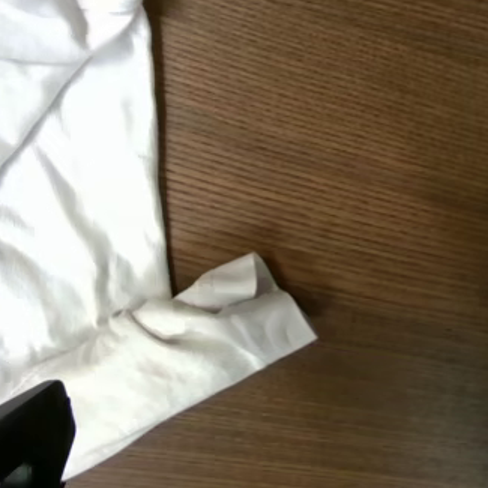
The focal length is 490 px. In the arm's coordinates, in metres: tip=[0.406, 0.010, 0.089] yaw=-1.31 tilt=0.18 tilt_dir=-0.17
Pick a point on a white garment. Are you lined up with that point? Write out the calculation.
White garment: pixel (2, 292)
Going straight down, the gripper lands at: (290, 246)
Error right in the picture ~ -0.107 m
Error up in the picture ~ -0.013 m
Picture right, in the arm's axes = (cos(yaw), sin(yaw)) = (cos(-1.31), sin(-1.31)) = (0.258, -0.966)
Picture up, in the arm's axes = (-sin(yaw), cos(yaw)) = (0.966, 0.258)
Move = error right * picture right + error up * picture up = -0.107 * (0.258, -0.966) + (-0.013) * (0.966, 0.258) = (-0.040, 0.100) m
Goal = tip + move = (0.406, 0.010) + (-0.040, 0.100) = (0.366, 0.110) m
Distance to move = sqrt((-0.040)**2 + 0.100**2) = 0.108 m
Lined up (within 0.02 m)? 0.108 >= 0.02, so no
